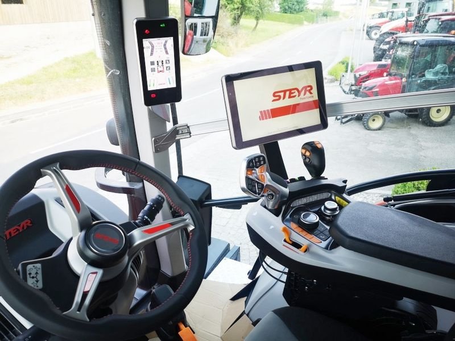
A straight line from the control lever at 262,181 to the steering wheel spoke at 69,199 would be 50 cm long.
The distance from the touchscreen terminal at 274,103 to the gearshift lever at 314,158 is 19 cm.
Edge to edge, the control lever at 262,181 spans 9 cm.
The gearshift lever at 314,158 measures 6 cm across.
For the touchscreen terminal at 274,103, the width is 28 cm.
